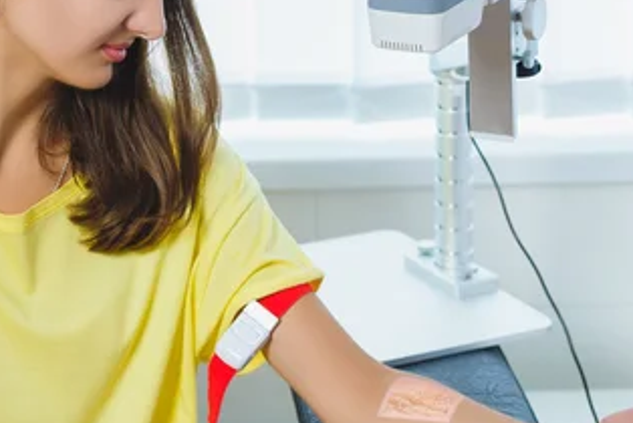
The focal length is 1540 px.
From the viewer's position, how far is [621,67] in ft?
7.11

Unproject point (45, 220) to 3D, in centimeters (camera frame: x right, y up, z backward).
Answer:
(-25, -1, -143)

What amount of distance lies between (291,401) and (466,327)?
24.2 inches

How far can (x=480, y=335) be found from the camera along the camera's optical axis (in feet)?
5.28

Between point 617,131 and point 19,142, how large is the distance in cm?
101

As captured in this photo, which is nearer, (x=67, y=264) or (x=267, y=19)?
(x=67, y=264)

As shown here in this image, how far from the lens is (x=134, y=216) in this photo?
1.42 metres

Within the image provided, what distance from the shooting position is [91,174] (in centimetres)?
146

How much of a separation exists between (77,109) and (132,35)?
15 cm

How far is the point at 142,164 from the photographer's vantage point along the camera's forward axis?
1.46 metres

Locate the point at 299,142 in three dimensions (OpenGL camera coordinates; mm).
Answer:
(-24, 97, -2141)

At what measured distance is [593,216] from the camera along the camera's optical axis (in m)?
2.18

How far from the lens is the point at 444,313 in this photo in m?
1.69

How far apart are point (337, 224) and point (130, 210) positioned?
76 cm

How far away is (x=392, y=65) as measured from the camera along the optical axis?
2140mm

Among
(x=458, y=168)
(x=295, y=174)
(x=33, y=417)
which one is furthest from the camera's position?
(x=295, y=174)

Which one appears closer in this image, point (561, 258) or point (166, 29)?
point (166, 29)

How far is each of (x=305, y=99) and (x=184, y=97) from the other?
0.68 m

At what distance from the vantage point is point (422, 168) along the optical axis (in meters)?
2.11

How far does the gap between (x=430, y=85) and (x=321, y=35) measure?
169 mm

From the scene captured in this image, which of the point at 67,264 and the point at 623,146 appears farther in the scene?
the point at 623,146

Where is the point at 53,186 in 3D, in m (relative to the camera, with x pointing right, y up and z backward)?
(-0.25, 0.02, -1.46)

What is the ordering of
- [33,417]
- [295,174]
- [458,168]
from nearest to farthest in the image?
[33,417] → [458,168] → [295,174]
